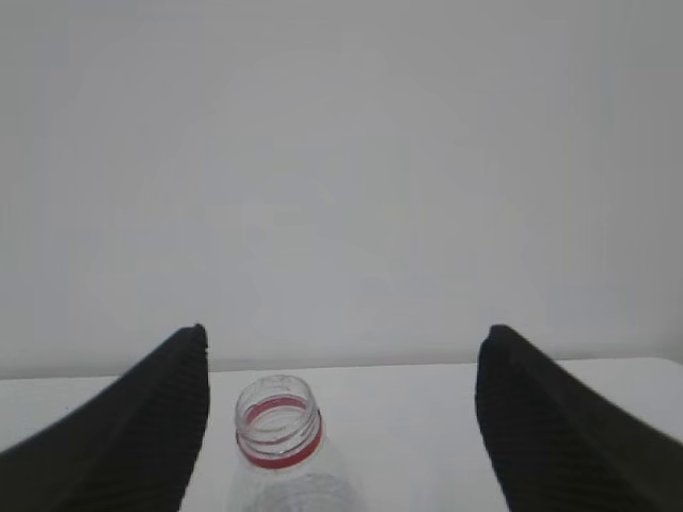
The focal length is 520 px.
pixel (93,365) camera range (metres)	0.548
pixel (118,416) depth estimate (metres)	0.079
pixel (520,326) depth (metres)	0.510
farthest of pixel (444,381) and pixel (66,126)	pixel (444,381)
